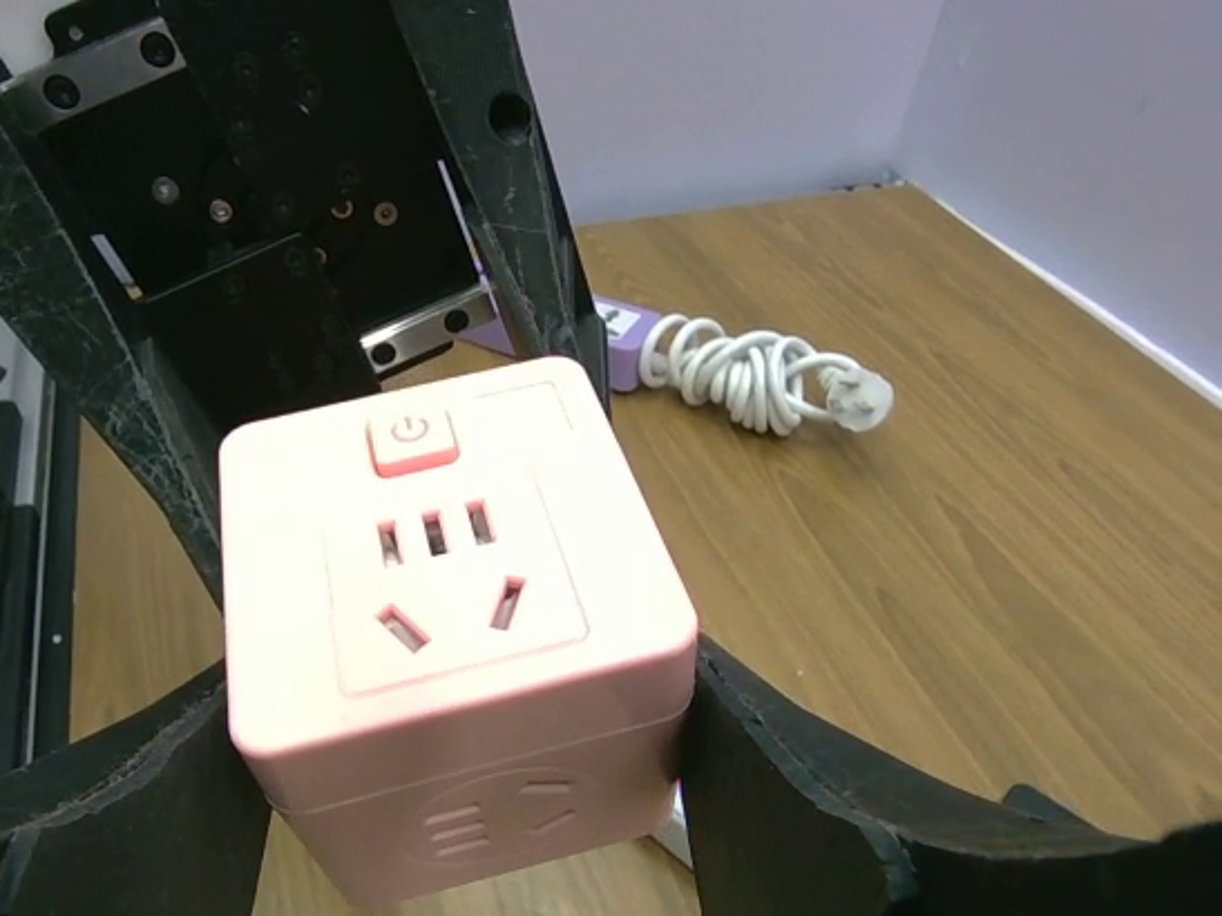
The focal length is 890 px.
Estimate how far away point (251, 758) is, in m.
0.109
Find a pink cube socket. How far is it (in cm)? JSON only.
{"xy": [459, 615], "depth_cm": 11.6}
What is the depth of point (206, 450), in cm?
17.5
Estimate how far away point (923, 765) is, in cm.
38.3
